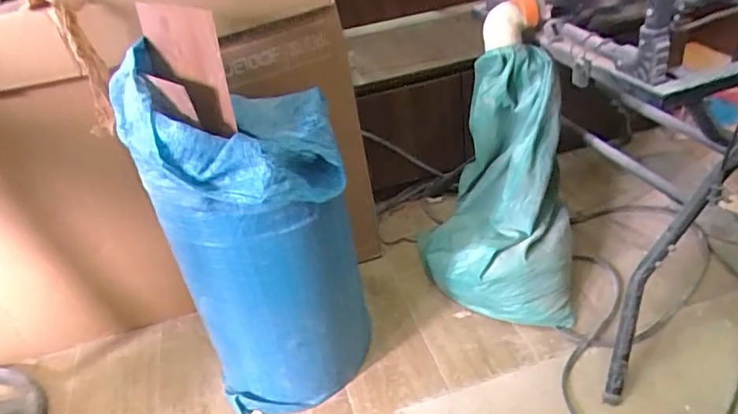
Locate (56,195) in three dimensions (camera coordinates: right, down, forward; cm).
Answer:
(-63.5, -2.4, 117.9)

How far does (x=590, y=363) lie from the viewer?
1.19 metres

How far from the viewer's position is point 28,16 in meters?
0.98

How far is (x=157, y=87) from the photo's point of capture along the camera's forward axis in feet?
3.04

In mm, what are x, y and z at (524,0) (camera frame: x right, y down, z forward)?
(342, -454, 1257)

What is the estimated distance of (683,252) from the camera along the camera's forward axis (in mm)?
1418

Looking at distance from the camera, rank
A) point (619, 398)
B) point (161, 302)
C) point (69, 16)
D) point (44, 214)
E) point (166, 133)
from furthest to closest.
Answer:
point (161, 302) > point (44, 214) > point (619, 398) > point (69, 16) > point (166, 133)

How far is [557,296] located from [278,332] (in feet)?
2.09

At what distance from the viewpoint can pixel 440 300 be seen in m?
1.40

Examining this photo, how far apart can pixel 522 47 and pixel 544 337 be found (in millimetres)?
631

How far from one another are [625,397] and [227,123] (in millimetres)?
909

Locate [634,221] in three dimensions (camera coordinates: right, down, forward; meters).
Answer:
(0.733, 0.041, 1.557)

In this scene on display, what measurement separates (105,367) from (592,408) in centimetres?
110.7

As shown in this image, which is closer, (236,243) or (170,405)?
(236,243)

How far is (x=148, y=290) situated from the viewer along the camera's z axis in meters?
1.36

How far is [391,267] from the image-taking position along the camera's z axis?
1536 mm

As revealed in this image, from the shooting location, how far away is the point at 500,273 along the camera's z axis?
4.126 feet

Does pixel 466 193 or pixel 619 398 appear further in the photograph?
pixel 466 193

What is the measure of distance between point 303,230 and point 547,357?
2.046 feet

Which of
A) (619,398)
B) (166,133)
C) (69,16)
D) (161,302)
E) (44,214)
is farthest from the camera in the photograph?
(161,302)

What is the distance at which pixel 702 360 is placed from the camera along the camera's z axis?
3.827ft

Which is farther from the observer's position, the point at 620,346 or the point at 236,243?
the point at 620,346

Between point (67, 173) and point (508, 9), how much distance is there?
0.99m
